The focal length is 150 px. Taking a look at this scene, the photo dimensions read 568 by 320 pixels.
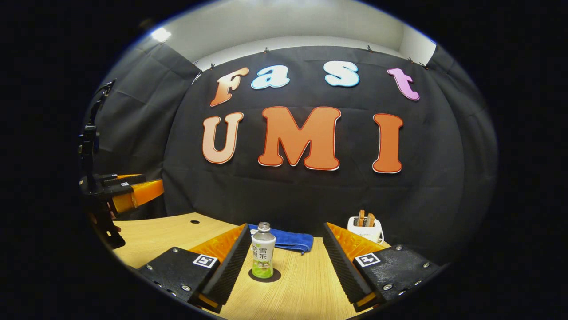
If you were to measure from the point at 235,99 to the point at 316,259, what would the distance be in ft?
3.328

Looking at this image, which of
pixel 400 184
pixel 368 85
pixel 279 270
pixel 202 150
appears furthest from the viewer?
pixel 202 150

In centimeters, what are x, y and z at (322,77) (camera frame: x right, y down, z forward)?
(21.3, -55.8, 65.7)

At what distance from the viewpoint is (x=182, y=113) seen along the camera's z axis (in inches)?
35.33

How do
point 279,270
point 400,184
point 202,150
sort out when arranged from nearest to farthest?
1. point 279,270
2. point 400,184
3. point 202,150

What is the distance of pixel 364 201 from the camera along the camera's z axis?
52.6 centimetres

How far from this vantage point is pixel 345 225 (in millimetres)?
549

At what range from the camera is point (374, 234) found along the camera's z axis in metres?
0.335

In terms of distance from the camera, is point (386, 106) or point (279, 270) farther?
point (386, 106)

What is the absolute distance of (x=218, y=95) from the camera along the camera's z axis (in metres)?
0.832

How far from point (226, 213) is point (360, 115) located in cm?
87.8

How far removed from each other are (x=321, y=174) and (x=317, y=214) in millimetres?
199

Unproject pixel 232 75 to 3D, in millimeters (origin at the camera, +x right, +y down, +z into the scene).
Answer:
(-405, -777, 852)

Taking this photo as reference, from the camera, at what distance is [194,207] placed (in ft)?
2.464

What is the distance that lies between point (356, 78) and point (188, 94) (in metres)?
1.360

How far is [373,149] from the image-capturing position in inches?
20.69

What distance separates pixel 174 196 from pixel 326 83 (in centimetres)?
128.9

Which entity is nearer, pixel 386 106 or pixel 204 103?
pixel 386 106

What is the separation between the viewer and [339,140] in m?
0.568

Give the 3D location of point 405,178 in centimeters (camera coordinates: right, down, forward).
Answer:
(53.8, 7.6, 46.8)

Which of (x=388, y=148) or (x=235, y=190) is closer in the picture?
(x=388, y=148)

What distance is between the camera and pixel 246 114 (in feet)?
2.348

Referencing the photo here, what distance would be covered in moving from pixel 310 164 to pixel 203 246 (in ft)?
1.768
